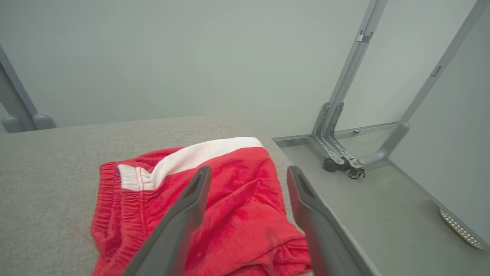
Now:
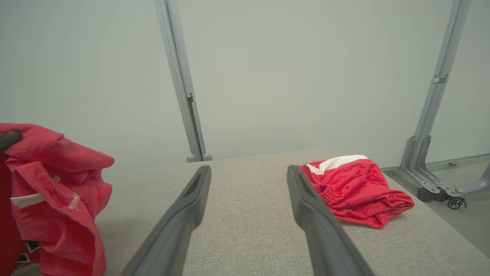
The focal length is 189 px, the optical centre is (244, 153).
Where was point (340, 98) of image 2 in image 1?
[253, 43]
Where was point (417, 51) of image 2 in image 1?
out of view
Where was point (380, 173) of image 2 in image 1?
[274, 177]
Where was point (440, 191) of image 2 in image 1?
[344, 161]
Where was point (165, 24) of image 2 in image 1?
out of view
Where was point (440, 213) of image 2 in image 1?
[341, 184]
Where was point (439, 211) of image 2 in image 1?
[340, 181]
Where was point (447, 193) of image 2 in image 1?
[350, 164]
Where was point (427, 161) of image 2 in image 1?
[336, 129]
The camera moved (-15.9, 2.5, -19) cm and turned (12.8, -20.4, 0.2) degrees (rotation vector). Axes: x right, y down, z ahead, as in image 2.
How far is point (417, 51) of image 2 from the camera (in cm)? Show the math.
Match in image 1: out of view, so can't triangulate
Depth by eye: about 68.3 cm
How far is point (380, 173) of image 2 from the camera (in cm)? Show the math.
Match in image 1: (274, 177)
Lens distortion: small
Without the rotation = (274, 177) rotated by (-12.8, 20.4, -0.2) degrees = (356, 229)
Parallax in y = 229 - 173 = 56 px
Pixels from centre = 229 - 153 = 76 px
Depth = (focal length * move down - pixels from centre * move ahead) / parallax = (189 * 2.5 - 76 * (-19)) / 56 = (472.5 - (-1444)) / 56 = 1916.5 / 56 = 34.2 cm
